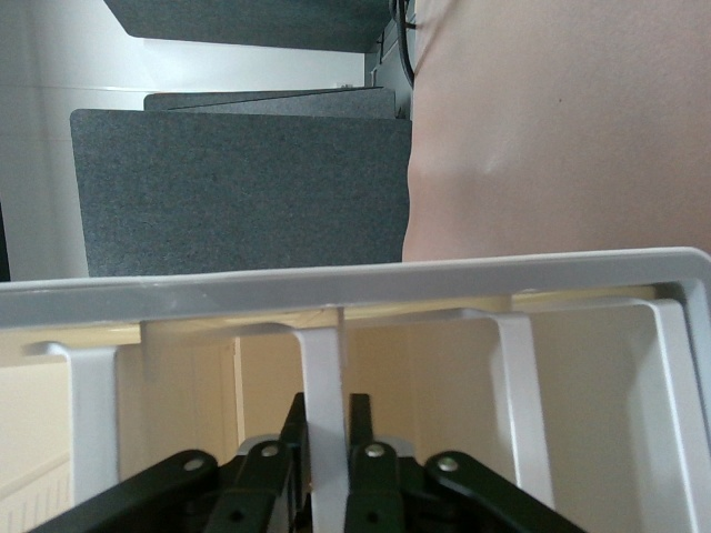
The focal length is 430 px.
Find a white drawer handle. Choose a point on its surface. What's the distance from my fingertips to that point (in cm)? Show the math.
Where the fingertips would meet: at (331, 433), depth ≈ 16.4 cm
White drawer handle: at (322, 373), depth ≈ 14.3 cm
Ahead = object depth - fingertip depth = 14.3 - 16.4 = -2.1 cm
Right of the fingertips ≈ -0.2 cm
Down from the fingertips ≈ -2.8 cm
Distance = √(ahead² + right² + down²) = √((-2.1)² + (-0.2)² + (-2.8)²) = 3.5 cm
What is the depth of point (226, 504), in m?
0.091
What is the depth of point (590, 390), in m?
0.199
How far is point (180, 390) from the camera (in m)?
0.173
